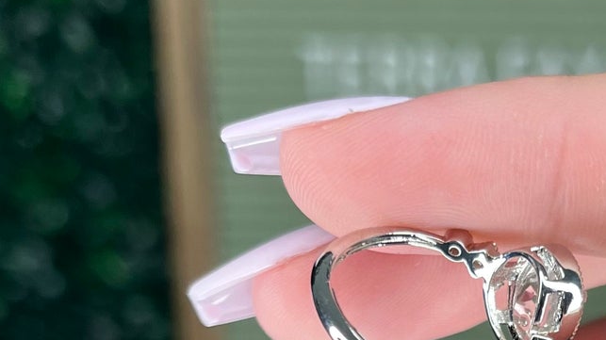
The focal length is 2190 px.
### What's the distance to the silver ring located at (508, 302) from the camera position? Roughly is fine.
I'd estimate 20 cm.

